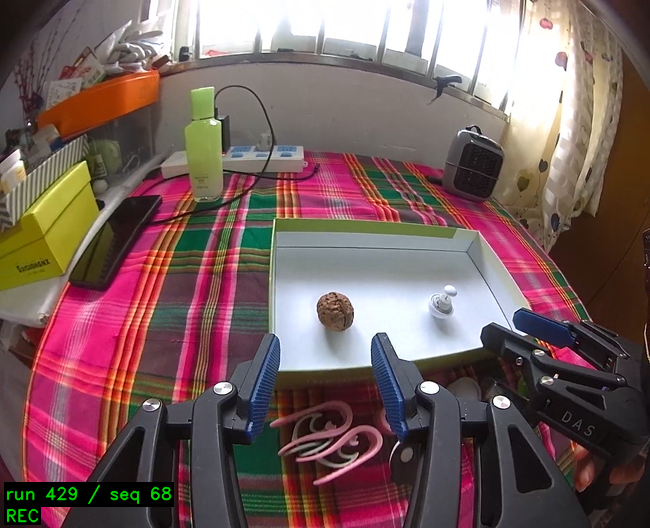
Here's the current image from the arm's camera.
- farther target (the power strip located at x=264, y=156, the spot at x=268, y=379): the power strip located at x=264, y=156
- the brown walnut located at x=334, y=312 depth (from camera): 17.5 cm
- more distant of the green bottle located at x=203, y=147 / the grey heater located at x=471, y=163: the grey heater
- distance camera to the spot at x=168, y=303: 18.8 cm
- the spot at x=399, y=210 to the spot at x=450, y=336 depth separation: 13.8 cm
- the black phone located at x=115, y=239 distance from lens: 21.6 cm
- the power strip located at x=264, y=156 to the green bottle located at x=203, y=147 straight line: 13.4 cm
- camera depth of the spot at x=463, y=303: 22.6 cm
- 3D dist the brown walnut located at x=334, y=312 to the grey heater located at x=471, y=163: 39.6 cm
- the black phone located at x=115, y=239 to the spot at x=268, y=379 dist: 27.0 cm
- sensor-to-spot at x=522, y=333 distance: 17.5 cm
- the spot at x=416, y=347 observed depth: 18.6 cm
